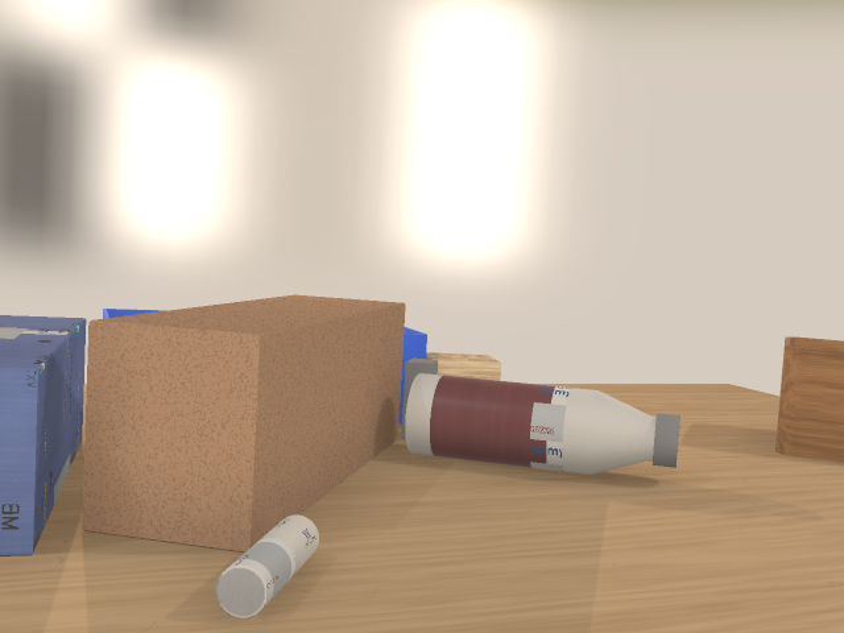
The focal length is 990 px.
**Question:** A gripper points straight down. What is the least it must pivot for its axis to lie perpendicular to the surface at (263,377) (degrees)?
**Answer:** 90°

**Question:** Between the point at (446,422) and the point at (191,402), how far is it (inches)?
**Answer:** 8 inches

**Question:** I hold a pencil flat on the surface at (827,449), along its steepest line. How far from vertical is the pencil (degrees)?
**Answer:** 0°

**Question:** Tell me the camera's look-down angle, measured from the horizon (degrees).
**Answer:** 5°

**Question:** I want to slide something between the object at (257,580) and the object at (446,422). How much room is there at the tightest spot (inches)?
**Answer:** 7 inches

